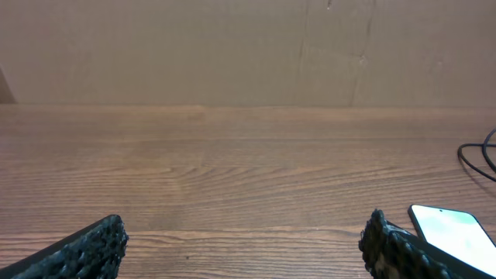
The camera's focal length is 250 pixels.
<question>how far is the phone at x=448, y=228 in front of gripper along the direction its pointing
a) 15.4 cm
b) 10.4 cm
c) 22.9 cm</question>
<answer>a</answer>
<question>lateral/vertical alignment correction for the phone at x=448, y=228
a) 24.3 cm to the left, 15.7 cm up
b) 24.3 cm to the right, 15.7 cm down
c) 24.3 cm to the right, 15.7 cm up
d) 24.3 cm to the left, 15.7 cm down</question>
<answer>b</answer>
